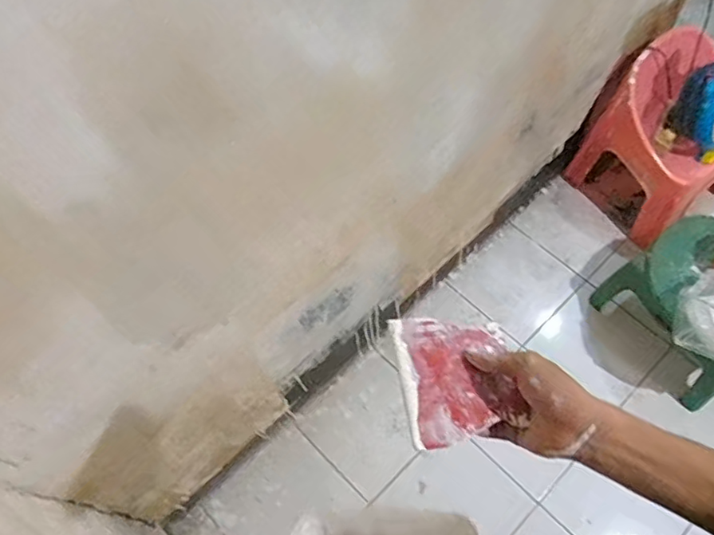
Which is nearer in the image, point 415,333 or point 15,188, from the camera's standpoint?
point 415,333

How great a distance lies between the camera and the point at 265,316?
1.030 metres

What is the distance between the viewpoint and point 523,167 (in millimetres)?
1472

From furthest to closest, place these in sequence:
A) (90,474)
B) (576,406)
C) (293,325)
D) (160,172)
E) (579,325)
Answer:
(579,325), (293,325), (90,474), (160,172), (576,406)

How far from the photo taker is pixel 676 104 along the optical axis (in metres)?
1.365

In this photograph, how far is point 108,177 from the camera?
619mm

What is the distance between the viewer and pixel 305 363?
1249 mm

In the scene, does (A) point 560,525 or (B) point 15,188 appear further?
(A) point 560,525

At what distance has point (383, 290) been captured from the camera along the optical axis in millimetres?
1309

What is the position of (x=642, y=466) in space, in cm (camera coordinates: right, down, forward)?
(22.4, 15.6, 41.7)

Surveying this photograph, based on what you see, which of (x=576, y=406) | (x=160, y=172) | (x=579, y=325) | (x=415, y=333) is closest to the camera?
(x=576, y=406)

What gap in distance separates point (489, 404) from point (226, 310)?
0.559 meters

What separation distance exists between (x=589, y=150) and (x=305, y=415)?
1049 mm

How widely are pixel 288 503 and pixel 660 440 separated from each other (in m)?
1.095

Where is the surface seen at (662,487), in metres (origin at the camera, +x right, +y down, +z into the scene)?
(0.239, 0.172, 0.414)

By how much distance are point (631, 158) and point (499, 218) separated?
0.389m

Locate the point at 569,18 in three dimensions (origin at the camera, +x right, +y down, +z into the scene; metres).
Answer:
(0.463, -0.539, 1.234)

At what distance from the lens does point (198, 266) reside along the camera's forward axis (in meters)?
0.815

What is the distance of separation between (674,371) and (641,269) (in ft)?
0.938

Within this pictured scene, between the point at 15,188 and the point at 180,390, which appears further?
the point at 180,390

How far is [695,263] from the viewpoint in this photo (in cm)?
129.9

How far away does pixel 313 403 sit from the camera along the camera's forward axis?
1.430 metres

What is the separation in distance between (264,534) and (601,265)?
1.156 meters
